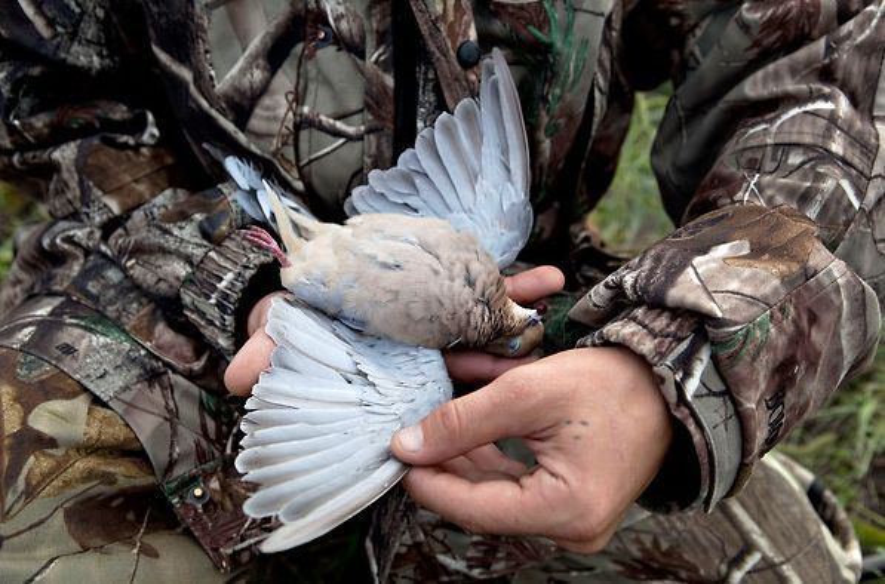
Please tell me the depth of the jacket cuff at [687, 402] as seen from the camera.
73.3 cm
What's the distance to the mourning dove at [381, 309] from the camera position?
85.2 cm
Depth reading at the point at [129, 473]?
89.1 cm
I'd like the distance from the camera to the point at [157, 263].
92.8 cm
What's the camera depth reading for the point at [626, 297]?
77.9 cm
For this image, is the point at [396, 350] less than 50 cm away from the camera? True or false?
false
